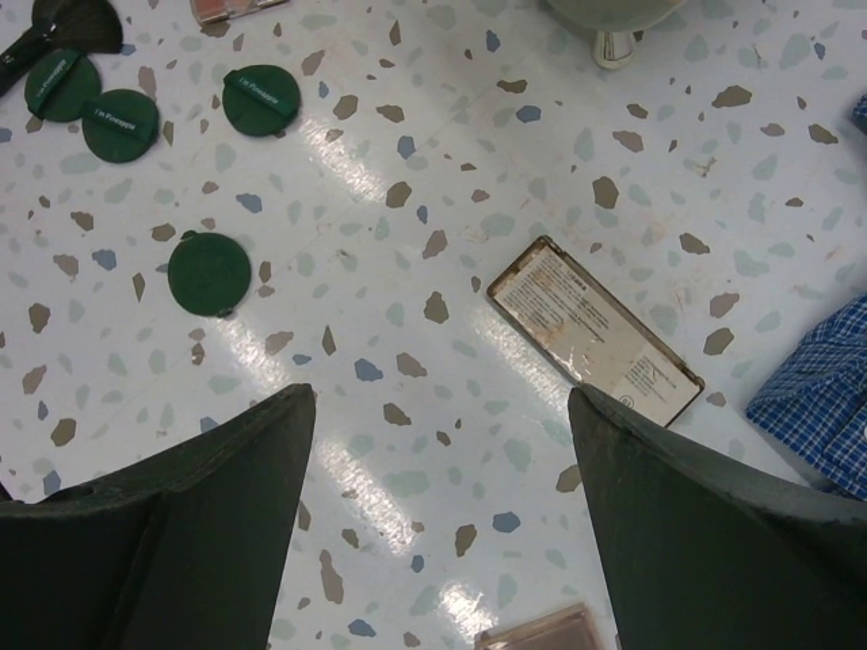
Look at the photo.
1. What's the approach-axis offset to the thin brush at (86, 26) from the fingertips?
31.0 centimeters
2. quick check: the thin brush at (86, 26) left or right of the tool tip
left
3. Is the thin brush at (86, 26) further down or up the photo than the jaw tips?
up
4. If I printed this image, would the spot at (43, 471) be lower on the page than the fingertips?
yes
